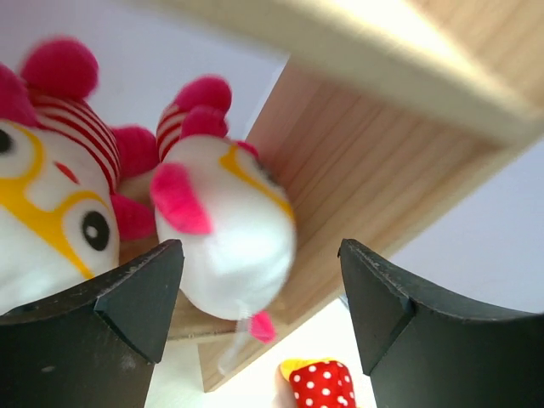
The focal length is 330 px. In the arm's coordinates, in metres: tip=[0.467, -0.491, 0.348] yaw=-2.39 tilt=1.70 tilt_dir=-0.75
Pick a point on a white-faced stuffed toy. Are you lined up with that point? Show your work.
White-faced stuffed toy: pixel (229, 225)
Where the gripper would land, going straight down: (235, 280)
Error right in the picture: about -0.013 m
Error up in the picture: about 0.016 m
Picture right, in the arm's axes = (cos(yaw), sin(yaw)) = (cos(-2.39), sin(-2.39)) = (-0.731, -0.683)
Picture up, in the arm's axes = (-sin(yaw), cos(yaw)) = (0.683, -0.731)
Move = error right * picture right + error up * picture up = -0.013 * (-0.731, -0.683) + 0.016 * (0.683, -0.731) = (0.020, -0.003) m
New position = tip + move = (0.467, -0.491) + (0.020, -0.003) = (0.487, -0.494) m
Length of the move = sqrt(0.020^2 + (-0.003)^2) = 0.02022 m
Lined up (within 0.02 m)? 0.02022 >= 0.02, so no
